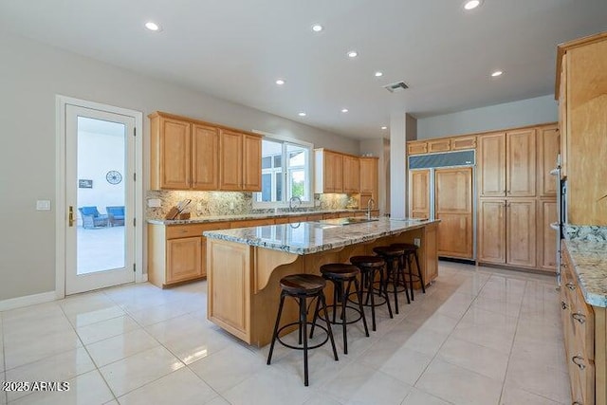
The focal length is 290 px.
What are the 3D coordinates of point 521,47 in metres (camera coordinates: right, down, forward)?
(2.57, -1.83, 3.37)

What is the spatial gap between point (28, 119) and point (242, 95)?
2801 mm

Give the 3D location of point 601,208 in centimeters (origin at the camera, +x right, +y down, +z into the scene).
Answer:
(222, 4, 212)

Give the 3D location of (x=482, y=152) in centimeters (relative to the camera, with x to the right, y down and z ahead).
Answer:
(318, -89, 507)

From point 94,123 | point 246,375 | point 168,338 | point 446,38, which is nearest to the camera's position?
point 246,375

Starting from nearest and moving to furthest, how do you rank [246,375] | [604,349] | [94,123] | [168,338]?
[604,349], [246,375], [168,338], [94,123]

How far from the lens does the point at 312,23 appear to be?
292cm

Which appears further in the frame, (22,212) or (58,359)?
(22,212)

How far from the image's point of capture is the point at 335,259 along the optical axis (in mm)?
3016

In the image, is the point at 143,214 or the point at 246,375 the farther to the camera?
the point at 143,214

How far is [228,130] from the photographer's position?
484 cm

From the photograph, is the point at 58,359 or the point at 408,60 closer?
the point at 58,359

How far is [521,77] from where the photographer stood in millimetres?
4156

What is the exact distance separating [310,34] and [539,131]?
401cm

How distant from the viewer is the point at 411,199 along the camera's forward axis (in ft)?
19.1

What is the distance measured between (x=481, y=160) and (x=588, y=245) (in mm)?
3436

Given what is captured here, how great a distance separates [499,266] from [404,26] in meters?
4.31

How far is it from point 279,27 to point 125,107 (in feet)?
8.04

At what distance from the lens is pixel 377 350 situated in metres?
2.29

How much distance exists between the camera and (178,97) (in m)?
4.50

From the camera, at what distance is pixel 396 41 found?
324 centimetres

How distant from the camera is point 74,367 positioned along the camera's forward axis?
2.04 m

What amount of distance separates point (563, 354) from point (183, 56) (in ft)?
15.8
